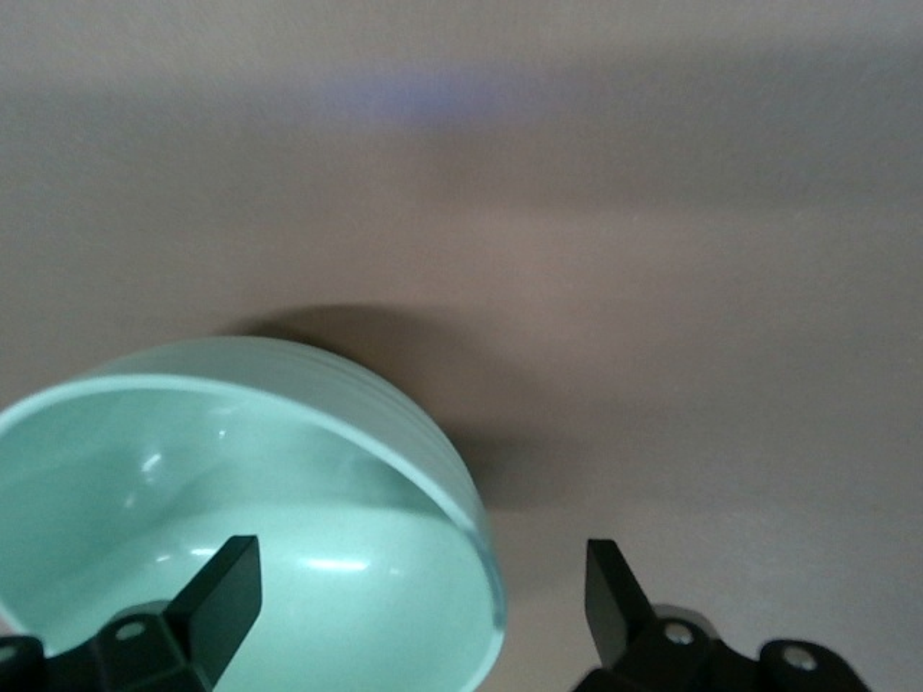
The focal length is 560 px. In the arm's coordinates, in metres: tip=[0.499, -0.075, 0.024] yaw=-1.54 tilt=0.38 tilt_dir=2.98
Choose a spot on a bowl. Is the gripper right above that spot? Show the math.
Bowl: pixel (183, 446)
Spot straight below the gripper: (432, 520)
Gap right in the image ≈ -0.078 m
Gap up in the image ≈ 0.020 m
Image right, in the arm's axes = (cos(yaw), sin(yaw)) = (cos(-1.54), sin(-1.54)) = (0.031, -1.000)
Image up, in the arm's axes = (-sin(yaw), cos(yaw)) = (1.000, 0.031)
Move = gap right × image right + gap up × image up = -0.078 × (0.031, -1.000) + 0.020 × (1.000, 0.031) = (0.018, 0.079) m
New position = tip + move = (0.499, -0.075) + (0.018, 0.079) = (0.517, 0.004) m
Length of the move = √(0.018² + 0.079²) = 0.081 m
Lined up (within 0.02 m)? 0.081 ≥ 0.02, so no
